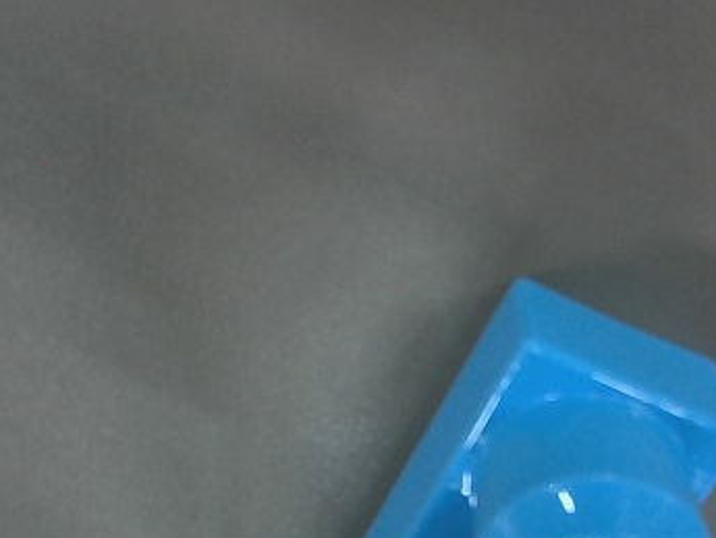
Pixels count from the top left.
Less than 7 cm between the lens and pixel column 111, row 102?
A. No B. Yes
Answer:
A.
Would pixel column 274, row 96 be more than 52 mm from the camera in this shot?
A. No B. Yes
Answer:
B.
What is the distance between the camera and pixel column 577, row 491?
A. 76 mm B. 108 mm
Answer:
B.
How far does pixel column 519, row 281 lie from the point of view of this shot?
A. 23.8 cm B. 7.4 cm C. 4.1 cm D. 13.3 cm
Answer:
D.
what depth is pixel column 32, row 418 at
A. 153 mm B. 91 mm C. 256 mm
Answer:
A.
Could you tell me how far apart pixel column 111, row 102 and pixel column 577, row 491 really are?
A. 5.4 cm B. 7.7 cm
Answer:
B.
